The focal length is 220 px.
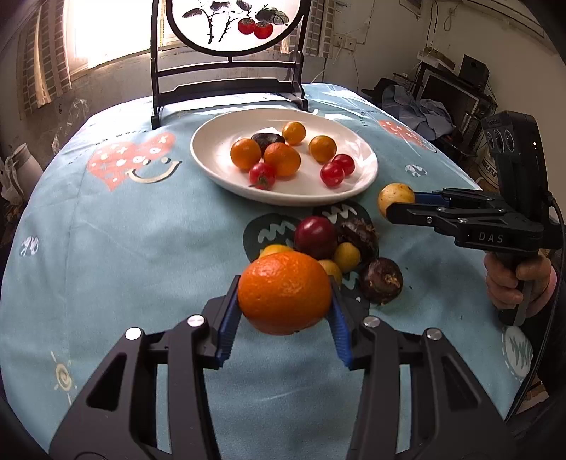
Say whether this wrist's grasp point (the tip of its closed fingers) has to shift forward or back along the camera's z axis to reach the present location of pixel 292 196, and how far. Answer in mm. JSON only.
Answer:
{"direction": "forward", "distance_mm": 65}

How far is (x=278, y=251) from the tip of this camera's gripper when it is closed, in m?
0.03

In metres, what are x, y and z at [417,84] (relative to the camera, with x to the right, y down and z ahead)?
(1.000, -1.043, 1.136)

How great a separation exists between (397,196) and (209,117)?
0.35 m

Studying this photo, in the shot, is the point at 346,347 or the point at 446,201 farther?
the point at 446,201

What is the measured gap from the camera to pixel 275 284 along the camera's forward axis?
8.7 cm

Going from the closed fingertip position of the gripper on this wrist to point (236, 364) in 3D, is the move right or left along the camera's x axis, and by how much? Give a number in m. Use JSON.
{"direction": "left", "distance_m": 0.033}

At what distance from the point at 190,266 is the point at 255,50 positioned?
46.8 centimetres

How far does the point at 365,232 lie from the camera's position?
0.18 meters

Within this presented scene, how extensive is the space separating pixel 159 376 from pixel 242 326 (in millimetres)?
78

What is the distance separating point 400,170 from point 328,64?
107.1 centimetres

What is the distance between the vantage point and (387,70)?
1.11 m

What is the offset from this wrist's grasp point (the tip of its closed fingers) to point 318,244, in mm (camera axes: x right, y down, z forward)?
(29, -18, 48)

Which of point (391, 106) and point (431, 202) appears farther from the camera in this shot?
point (391, 106)

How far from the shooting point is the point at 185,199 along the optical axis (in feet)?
0.74

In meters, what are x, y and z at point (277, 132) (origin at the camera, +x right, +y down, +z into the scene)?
(-0.011, -0.158, 0.350)

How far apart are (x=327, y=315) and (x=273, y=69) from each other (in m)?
1.23

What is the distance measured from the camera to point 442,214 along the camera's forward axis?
13.3cm

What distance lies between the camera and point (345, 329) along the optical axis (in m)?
0.07

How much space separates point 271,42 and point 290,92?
0.16 meters

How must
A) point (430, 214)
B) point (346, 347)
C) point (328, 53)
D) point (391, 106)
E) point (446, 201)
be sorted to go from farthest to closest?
point (391, 106) → point (328, 53) → point (446, 201) → point (430, 214) → point (346, 347)

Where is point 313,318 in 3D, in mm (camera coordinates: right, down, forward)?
(13, 42, 89)

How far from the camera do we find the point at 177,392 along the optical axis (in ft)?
0.13

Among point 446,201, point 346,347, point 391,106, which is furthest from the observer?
point 391,106

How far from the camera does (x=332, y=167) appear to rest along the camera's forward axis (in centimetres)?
24.5

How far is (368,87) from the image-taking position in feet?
3.93

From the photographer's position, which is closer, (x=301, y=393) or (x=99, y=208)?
(x=301, y=393)
